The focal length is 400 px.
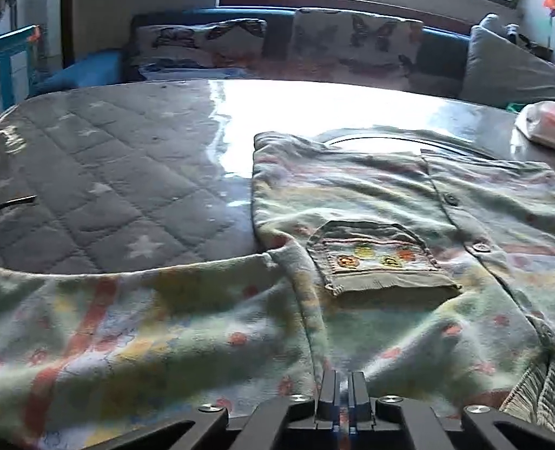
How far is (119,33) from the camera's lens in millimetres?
1796

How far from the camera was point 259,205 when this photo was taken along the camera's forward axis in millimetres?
284

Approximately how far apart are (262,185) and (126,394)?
0.619 ft

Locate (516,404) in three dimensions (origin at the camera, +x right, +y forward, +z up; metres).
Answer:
(0.104, 0.140, -0.077)

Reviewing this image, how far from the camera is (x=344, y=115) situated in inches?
19.02

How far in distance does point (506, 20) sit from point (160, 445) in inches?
126.91

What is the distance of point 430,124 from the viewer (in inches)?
19.45

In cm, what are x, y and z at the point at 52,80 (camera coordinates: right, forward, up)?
(-83.8, 124.0, 55.2)

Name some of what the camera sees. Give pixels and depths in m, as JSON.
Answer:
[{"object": "table", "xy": [111, 186], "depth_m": 0.312}, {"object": "chest pocket", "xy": [382, 261], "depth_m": 0.233}]

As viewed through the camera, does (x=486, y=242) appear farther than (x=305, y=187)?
No

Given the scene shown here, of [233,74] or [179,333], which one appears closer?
[179,333]

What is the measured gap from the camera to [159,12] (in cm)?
171.4

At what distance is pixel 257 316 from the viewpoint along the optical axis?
0.623 ft

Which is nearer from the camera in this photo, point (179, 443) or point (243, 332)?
point (179, 443)

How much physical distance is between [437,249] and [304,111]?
11.53 inches

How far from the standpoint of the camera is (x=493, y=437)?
0.066 meters

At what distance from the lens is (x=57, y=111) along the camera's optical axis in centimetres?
50.1

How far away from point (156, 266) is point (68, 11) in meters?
2.182
